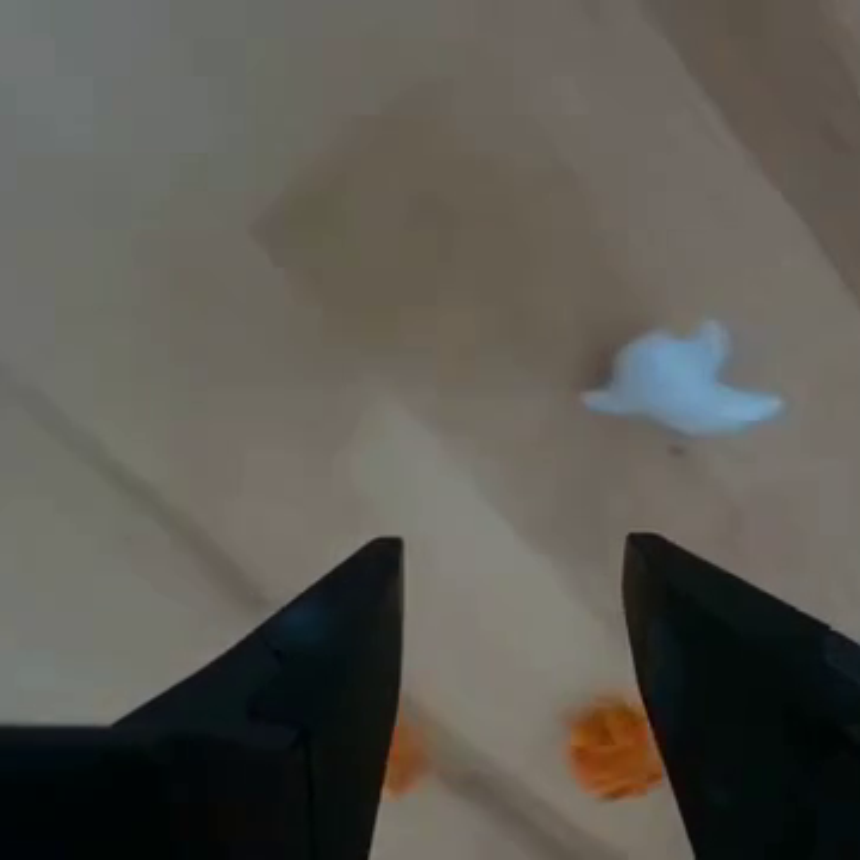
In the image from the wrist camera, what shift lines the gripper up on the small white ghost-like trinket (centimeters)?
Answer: right by 3.2 cm / up by 1.2 cm
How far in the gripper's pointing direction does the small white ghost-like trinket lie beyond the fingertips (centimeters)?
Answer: 4.5 cm
